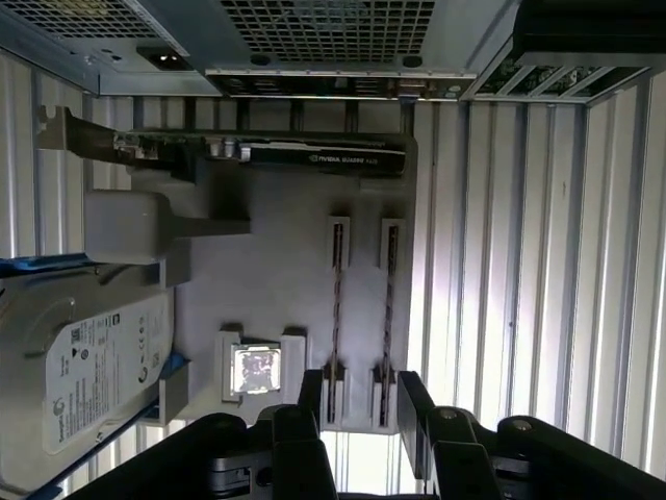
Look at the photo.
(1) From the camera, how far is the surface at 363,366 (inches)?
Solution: That's 11.6 inches.
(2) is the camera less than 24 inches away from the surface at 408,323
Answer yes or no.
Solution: yes
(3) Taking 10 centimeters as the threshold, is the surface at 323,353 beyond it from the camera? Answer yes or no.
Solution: yes
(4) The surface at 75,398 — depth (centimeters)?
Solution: Its depth is about 20.2 centimeters.
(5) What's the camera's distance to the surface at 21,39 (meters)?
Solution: That's 0.222 meters.
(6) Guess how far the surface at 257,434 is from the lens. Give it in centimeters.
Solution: Around 10.9 centimeters.
